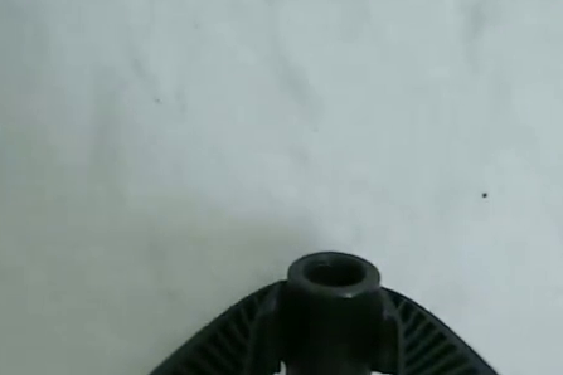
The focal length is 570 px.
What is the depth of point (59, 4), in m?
0.134
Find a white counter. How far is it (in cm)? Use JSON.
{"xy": [513, 74], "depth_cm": 15.4}
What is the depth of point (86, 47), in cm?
13.6
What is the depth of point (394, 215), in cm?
15.2
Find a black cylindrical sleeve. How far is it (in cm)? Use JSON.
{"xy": [333, 358], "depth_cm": 12.1}
